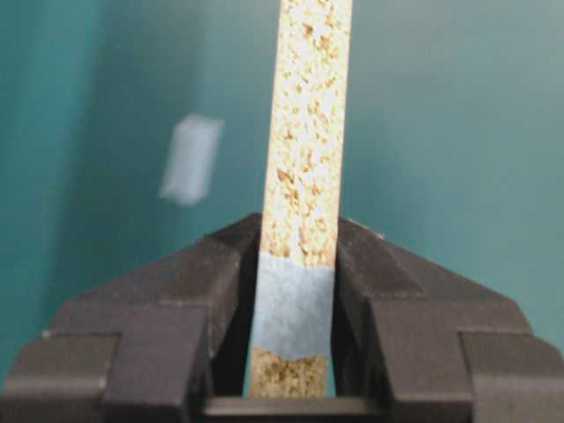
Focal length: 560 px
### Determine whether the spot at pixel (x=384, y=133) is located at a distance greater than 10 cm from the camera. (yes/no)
Yes

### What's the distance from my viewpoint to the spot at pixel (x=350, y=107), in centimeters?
24.6 cm

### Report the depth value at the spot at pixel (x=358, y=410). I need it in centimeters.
7.0 cm

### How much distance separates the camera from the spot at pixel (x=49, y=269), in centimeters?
25.5 cm

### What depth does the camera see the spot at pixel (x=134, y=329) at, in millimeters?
75 mm

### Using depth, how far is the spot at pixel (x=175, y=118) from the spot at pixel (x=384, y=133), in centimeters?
9.4 cm

